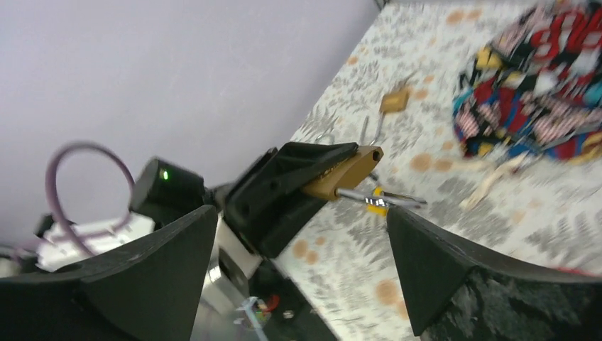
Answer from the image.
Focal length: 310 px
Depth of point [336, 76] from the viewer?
That's 84.2 centimetres.
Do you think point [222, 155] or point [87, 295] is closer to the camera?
The closer one is point [87, 295].
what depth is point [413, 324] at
It's roughly 11.7 centimetres from the lens.
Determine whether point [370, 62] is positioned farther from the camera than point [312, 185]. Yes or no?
yes
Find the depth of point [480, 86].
44.7 centimetres, roughly.
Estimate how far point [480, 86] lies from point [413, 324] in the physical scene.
Around 43.7 centimetres.
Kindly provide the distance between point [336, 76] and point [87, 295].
About 84.4 centimetres.
